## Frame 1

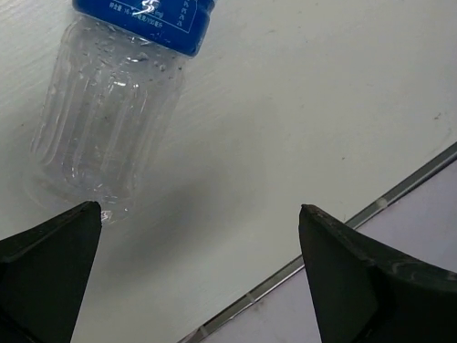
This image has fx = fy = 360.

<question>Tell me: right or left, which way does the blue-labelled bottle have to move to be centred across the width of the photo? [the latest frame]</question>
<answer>right</answer>
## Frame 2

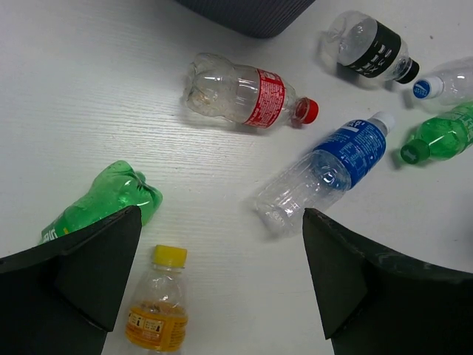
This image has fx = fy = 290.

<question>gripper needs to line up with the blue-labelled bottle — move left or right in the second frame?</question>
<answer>right</answer>
